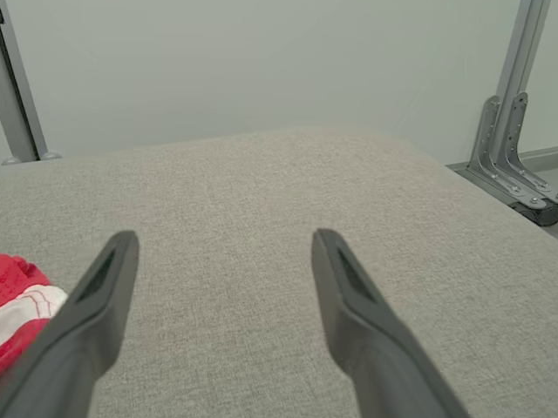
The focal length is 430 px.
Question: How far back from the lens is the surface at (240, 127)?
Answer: 85.7 cm.

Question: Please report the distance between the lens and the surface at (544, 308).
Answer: 28.0 cm.

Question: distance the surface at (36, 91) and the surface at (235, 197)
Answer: 53.3 cm.

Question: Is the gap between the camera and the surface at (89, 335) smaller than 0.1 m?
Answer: Yes.

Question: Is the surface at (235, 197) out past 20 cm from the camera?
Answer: Yes.

